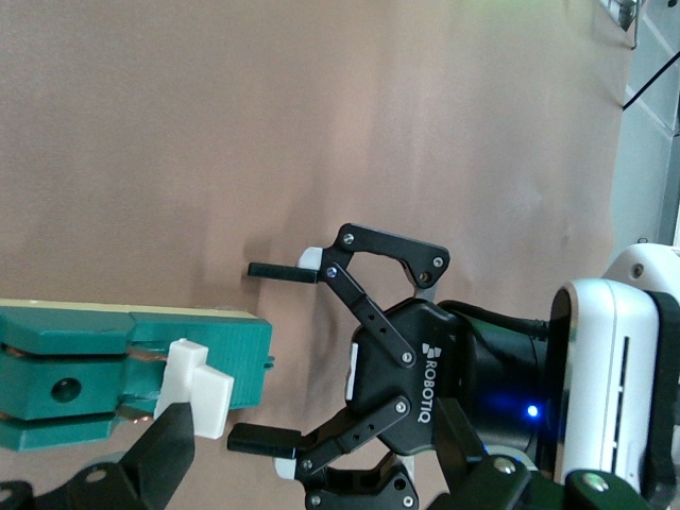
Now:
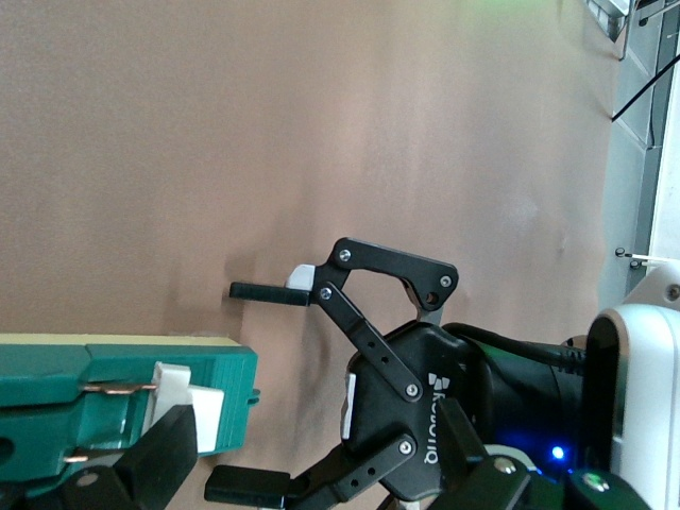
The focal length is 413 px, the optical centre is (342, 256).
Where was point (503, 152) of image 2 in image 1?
[506, 143]
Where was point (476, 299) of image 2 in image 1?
[478, 283]
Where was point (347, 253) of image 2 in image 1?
[351, 237]
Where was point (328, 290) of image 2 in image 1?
[334, 269]
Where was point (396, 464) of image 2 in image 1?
[393, 422]
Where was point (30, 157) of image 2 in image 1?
[82, 155]
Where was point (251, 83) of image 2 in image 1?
[266, 85]
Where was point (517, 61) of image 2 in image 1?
[522, 54]
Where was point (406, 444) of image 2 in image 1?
[401, 404]
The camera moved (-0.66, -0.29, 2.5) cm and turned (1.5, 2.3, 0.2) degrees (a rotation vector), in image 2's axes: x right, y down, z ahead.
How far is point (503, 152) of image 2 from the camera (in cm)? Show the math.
Match in image 1: (506, 143)
Lens distortion: small
Corrected for the turn = (506, 143) rotated by (-1.5, -2.3, -0.2) degrees = (486, 156)
Shift in x = 486 − 503 = -17 px
Pixels from centre = 486 − 342 = 144 px
Depth = (focal length × move right − pixels from centre × move ahead) ÷ shift = (413 × (-0.66) − 144 × 2.5) ÷ (-17) = (-272.58 − 360) ÷ (-17) = -632.58 ÷ (-17) = 37.2 cm
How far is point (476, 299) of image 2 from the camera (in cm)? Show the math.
Match in image 1: (478, 283)
Lens distortion: small
Corrected for the turn = (478, 283) rotated by (-1.5, -2.3, -0.2) degrees = (460, 293)
Shift in x = 460 − 476 = -16 px
Pixels from centre = 460 − 342 = 118 px
Depth = (focal length × move right − pixels from centre × move ahead) ÷ shift = (413 × (-0.66) − 118 × 2.5) ÷ (-16) = (-272.58 − 295) ÷ (-16) = -567.58 ÷ (-16) = 35.5 cm
